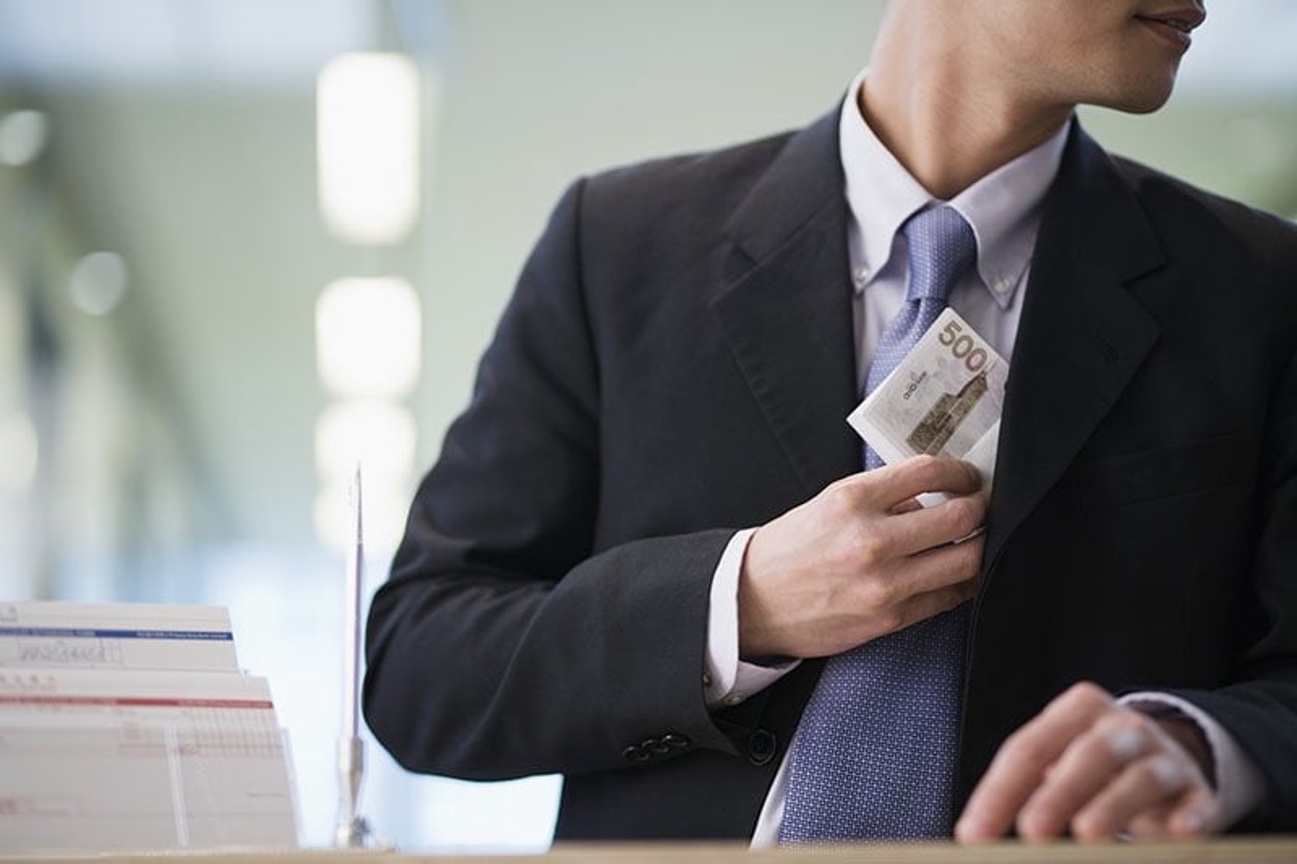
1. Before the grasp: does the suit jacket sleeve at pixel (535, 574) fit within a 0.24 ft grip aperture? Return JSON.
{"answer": false}
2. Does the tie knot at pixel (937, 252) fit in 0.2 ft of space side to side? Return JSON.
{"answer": true}
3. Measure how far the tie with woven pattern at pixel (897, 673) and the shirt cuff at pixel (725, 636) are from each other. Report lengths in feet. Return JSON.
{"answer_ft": 0.3}
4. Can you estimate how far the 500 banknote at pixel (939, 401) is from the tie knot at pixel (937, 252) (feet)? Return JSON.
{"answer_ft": 0.4}
